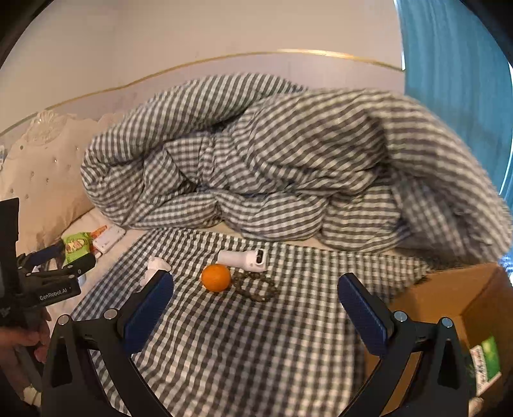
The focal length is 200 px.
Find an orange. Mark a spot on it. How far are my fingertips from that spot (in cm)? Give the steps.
Where the fingertips would meet: at (258, 270), depth ≈ 12.9 cm
Orange: at (216, 277), depth ≈ 34.6 cm
Forward = object depth - fingertip depth = 34.6 - 12.9 = 21.7 cm
Right of the fingertips ≈ -7.4 cm
Down from the fingertips ≈ 7.7 cm
Distance = √(forward² + right² + down²) = √(21.7² + (-7.4)² + 7.7²) = 24.2 cm
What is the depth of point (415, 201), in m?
0.28
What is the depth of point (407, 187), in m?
0.30
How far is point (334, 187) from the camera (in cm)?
35.4
